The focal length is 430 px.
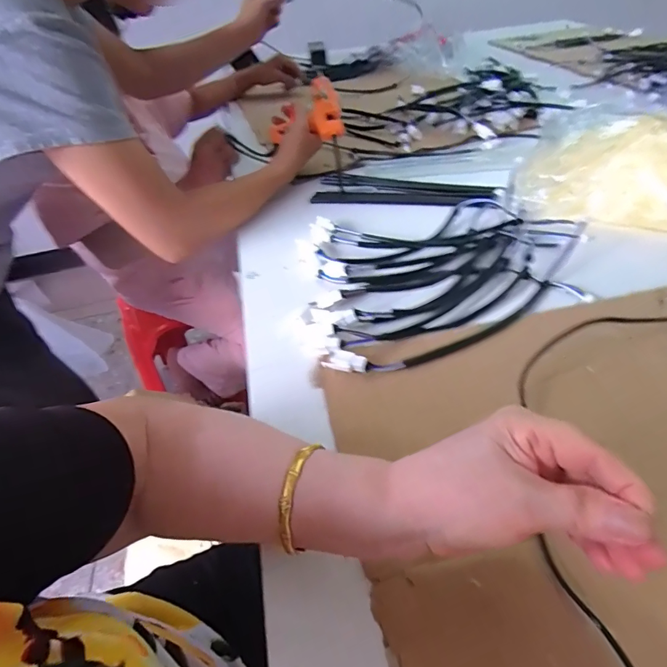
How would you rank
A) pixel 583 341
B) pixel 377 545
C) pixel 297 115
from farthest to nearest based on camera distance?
pixel 297 115 → pixel 583 341 → pixel 377 545

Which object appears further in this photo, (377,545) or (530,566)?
(530,566)

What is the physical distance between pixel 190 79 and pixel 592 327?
0.85 m

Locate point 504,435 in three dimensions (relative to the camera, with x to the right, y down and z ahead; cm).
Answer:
(8.4, 5.0, 21.2)

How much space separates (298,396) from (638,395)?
281 mm

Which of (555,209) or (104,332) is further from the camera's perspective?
(104,332)

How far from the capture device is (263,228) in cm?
59.9

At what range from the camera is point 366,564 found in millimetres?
275

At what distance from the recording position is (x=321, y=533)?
0.24 metres

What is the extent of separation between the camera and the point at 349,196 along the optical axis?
0.65 meters

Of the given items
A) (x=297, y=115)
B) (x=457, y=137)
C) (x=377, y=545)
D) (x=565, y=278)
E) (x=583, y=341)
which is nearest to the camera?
(x=377, y=545)

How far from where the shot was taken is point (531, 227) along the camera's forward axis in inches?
20.26

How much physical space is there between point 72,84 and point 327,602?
503 mm

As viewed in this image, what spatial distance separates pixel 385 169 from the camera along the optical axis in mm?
703

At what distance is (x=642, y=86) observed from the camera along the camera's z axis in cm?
89.8

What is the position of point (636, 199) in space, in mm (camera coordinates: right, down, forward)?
(365, -161, 511)

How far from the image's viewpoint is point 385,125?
83.2 centimetres

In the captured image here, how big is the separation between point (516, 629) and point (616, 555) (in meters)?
0.08

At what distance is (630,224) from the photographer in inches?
20.71

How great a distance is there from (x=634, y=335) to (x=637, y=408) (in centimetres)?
8.0

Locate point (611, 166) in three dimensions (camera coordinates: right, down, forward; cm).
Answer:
(34.5, -20.7, 52.5)

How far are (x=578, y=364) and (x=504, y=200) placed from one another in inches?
11.18

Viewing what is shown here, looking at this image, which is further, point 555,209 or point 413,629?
point 555,209
